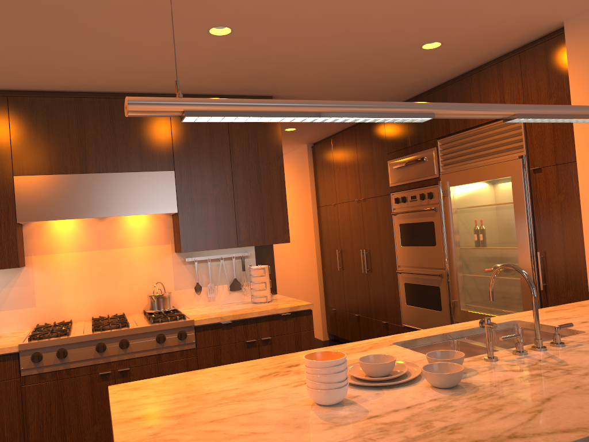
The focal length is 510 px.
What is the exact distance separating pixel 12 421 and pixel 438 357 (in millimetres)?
2628

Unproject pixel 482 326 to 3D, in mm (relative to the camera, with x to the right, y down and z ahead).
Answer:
(726, 405, 1966)

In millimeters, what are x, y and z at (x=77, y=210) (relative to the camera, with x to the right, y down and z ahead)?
(-1527, -75, 3588)

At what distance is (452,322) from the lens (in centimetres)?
432

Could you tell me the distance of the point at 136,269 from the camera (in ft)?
13.2

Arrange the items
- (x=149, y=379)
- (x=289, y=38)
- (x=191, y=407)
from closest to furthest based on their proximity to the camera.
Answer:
(x=191, y=407)
(x=149, y=379)
(x=289, y=38)

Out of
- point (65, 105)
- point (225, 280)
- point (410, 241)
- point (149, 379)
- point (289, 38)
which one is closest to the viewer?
point (149, 379)

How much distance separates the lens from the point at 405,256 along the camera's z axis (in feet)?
16.0

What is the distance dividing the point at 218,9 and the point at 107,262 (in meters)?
2.23

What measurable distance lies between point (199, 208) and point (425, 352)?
2137 millimetres

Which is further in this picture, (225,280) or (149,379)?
(225,280)

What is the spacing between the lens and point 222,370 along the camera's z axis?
6.97 feet

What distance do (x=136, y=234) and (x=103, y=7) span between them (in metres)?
2.00

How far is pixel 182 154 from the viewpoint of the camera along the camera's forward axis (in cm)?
388

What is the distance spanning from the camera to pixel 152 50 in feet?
9.84

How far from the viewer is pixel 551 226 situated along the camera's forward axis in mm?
3308

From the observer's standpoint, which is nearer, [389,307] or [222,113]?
[222,113]

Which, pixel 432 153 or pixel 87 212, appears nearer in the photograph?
pixel 87 212

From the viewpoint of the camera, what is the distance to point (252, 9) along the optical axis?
2.56m

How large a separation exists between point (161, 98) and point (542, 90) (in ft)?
9.05

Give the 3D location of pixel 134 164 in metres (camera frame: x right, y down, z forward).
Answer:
(-1.18, -0.42, 3.75)

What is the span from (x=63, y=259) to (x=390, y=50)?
9.14ft

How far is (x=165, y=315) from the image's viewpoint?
12.3 ft
